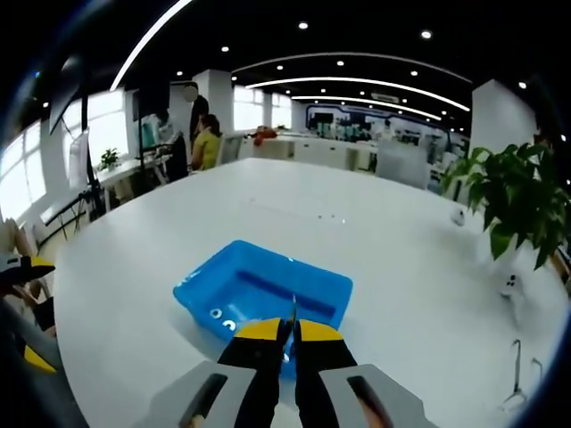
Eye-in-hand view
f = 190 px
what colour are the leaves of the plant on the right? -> The leaves are green.
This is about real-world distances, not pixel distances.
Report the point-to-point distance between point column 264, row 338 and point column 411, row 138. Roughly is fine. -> 5.78 metres.
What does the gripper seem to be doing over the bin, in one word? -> Picking
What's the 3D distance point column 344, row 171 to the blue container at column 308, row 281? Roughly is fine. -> 0.77 metres.
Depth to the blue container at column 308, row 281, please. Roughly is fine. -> 0.22 metres.
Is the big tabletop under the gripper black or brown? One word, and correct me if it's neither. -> White
